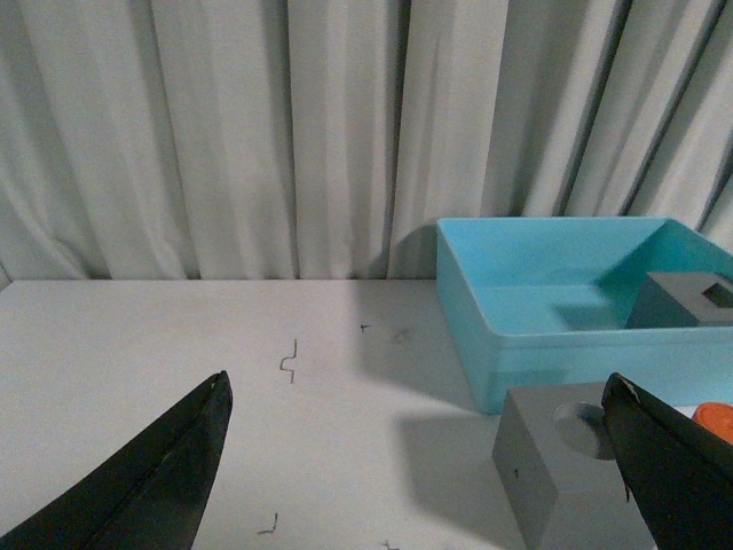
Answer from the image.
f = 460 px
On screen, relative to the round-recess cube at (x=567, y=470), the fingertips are higher.
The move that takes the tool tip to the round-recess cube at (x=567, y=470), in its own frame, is 11.7 cm to the right, 17.5 cm down and 10.9 cm forward.
